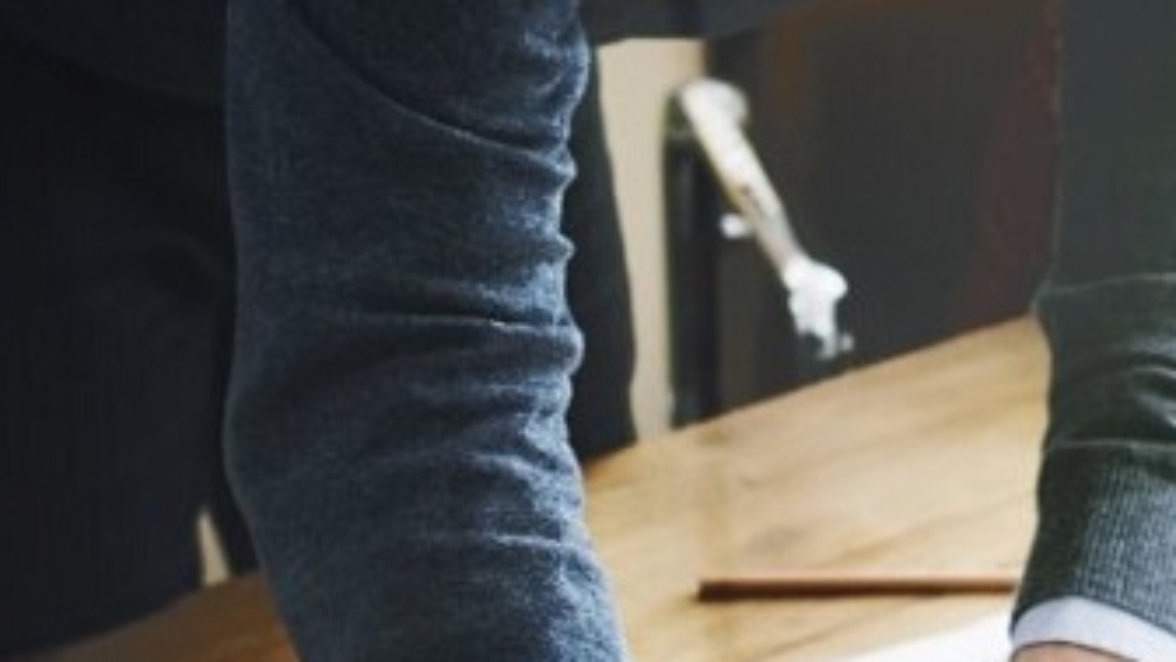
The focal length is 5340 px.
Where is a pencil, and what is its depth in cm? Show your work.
Position in the image: (845, 586)
Edge pixels: (698, 586), (1016, 583)
Span in the image = √((1016 - 698)² + (586 - 583)²) = 318 px
True span ≈ 11.1 cm
Distance from the camera = focal length × true span / span in the image = 5340 × 11.1 / 318 = 186.4 cm
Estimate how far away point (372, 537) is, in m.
1.434
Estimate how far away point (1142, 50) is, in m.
1.686
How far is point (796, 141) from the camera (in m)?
2.409
